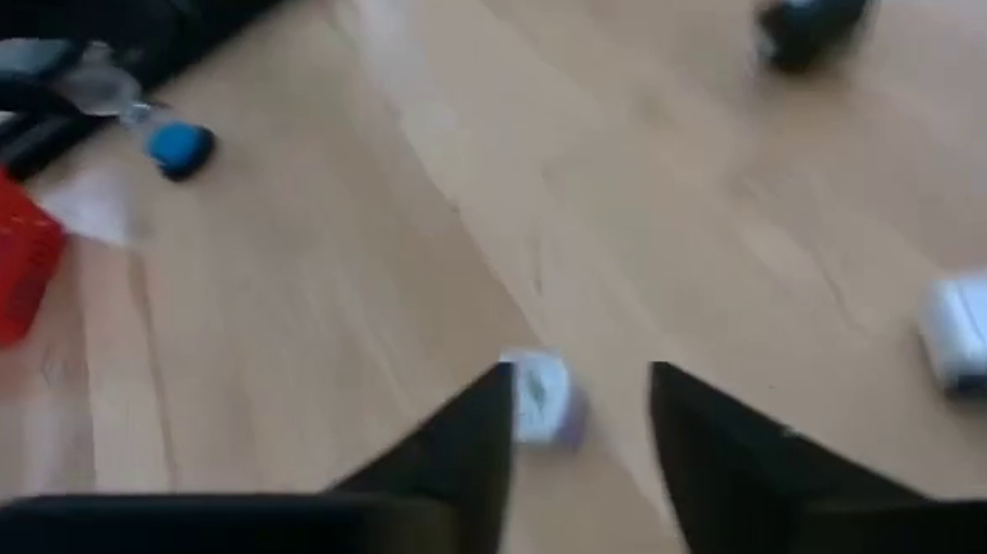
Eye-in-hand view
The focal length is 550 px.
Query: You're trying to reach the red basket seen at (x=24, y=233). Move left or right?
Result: left
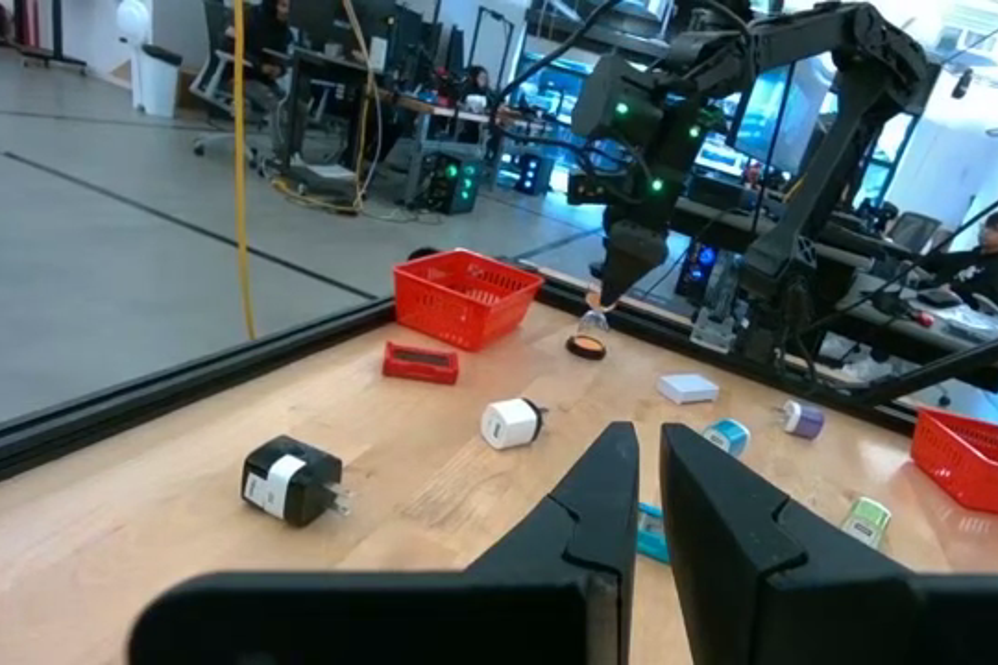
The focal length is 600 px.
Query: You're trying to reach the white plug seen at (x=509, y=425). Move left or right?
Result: left
